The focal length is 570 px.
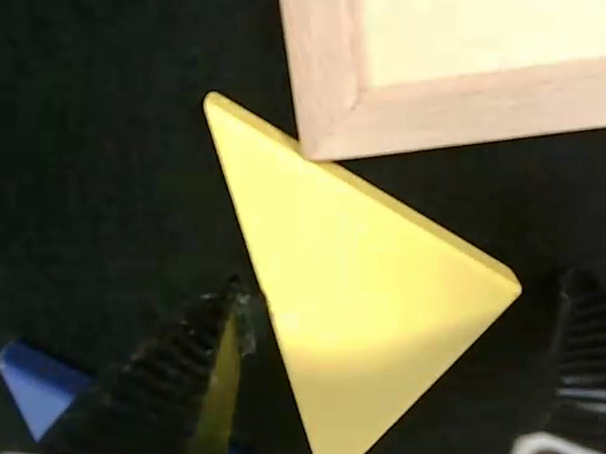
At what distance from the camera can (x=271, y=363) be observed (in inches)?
4.92

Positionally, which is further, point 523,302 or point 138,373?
point 523,302

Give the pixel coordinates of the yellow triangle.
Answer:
(343, 277)

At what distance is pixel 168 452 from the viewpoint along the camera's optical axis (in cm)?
8.1

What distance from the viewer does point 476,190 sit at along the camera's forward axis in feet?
0.35

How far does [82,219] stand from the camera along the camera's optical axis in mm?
108

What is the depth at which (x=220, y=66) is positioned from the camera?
0.312 feet

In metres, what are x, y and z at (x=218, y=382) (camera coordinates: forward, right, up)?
(0.099, -0.014, -0.027)

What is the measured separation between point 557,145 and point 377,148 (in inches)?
1.41

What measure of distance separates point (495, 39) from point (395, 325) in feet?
0.18

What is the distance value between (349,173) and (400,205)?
11mm

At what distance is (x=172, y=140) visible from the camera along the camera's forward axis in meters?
0.10

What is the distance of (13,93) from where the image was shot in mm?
96

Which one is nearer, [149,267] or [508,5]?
[508,5]

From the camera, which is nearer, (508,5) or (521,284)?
(508,5)

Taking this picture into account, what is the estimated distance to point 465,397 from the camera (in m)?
0.13

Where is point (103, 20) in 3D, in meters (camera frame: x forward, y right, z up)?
(0.091, -0.032, 0.033)

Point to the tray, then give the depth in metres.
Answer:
(324, 39), 0.085 metres
